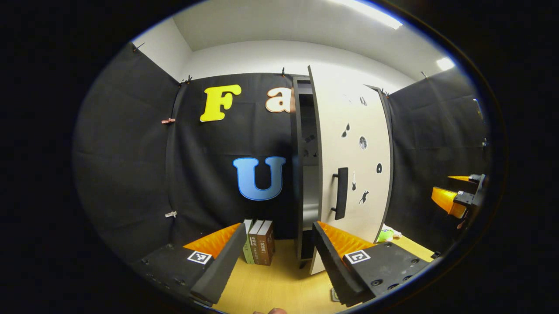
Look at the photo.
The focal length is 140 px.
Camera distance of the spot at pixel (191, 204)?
77.3 centimetres
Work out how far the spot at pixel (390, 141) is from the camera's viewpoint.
41.1 centimetres
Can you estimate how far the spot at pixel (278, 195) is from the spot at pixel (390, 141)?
72.6 centimetres
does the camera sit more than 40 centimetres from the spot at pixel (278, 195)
yep
